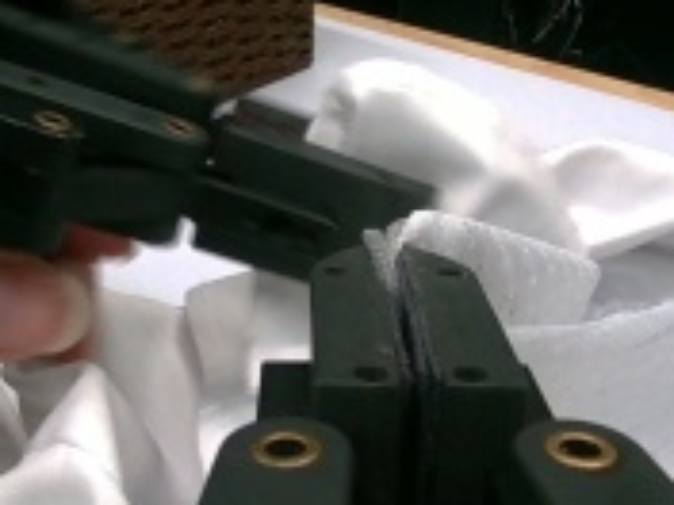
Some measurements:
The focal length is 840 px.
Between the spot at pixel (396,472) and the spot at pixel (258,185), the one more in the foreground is the spot at pixel (396,472).
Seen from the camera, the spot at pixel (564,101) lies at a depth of 19.0 inches.
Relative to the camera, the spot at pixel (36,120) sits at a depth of 4.7 inches.
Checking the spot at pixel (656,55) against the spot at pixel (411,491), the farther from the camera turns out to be the spot at pixel (656,55).
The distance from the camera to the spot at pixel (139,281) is 13.0 inches.
